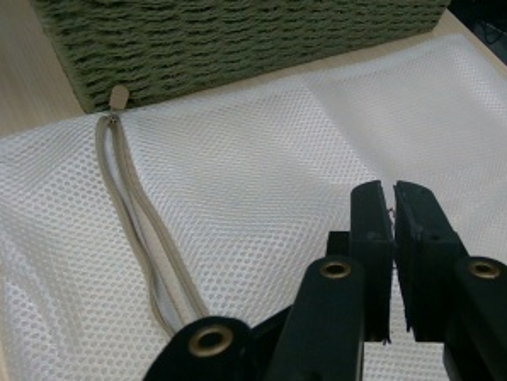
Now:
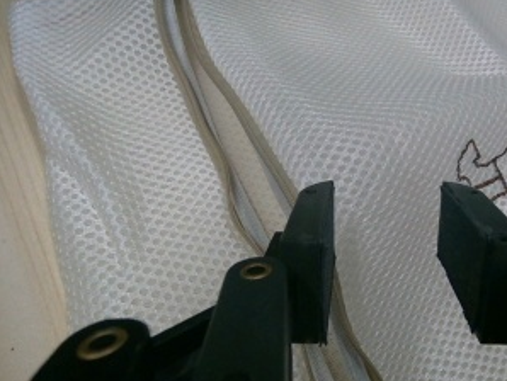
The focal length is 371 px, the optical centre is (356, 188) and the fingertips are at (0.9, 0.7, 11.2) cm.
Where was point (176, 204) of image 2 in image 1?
[108, 303]
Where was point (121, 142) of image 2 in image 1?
[64, 256]
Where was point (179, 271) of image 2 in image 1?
[108, 357]
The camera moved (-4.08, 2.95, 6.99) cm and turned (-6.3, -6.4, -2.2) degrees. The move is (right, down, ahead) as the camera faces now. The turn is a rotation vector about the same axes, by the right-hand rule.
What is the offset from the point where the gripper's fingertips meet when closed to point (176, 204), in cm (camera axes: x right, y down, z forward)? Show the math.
Match in image 1: (108, 303)
Lens distortion: small
With the camera's turn undone = (108, 303) rotated by (6.3, 6.4, 2.2) degrees = (166, 246)
Disparity in y = 246 - 204 = 42 px
Pixels from centre = 246 - 188 = 58 px
Depth = (focal length × move down - pixels from centre × move ahead) / disparity = (371 × 2.95 - 58 × 6.99) / 42 = (1094.45 - 405.42) / 42 = 689.03 / 42 = 16.4 cm
Right of the camera = (x - centre x) × depth / focal length = (176 - 356) × 16.4 / 371 = -8.0 cm
Down from the camera = (y - centre y) × depth / focal length = (204 - 188) × 16.4 / 371 = 0.7 cm
From the fingertips = (right, down, depth) - fingertips = (-8.0, 0.7, 16.4) - (0.9, 0.7, 11.2) = (-8.9, 0.0, 5.2) cm
Would the fingertips close on that exact spot? no
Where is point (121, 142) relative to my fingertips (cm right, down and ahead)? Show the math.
Match in image 1: (64, 256)
Lens distortion: small
With the camera's turn undone = (64, 256) rotated by (6.3, 6.4, 2.2) degrees = (127, 201)
Disparity in y = 201 - 142 = 59 px
Pixels from centre = 201 - 188 = 13 px
Depth = (focal length × move down - pixels from centre × move ahead) / disparity = (371 × 2.95 - 13 × 6.99) / 59 = (1094.45 - 90.87) / 59 = 1003.58 / 59 = 17.0 cm
Right of the camera = (x - centre x) × depth / focal length = (121 - 356) × 17.0 / 371 = -10.8 cm
Down from the camera = (y - centre y) × depth / focal length = (142 - 188) × 17.0 / 371 = -2.1 cm
From the fingertips = (right, down, depth) - fingertips = (-10.8, -2.1, 17.0) - (0.9, 0.7, 11.2) = (-11.7, -2.8, 5.8) cm
Would the fingertips close on that exact spot? no
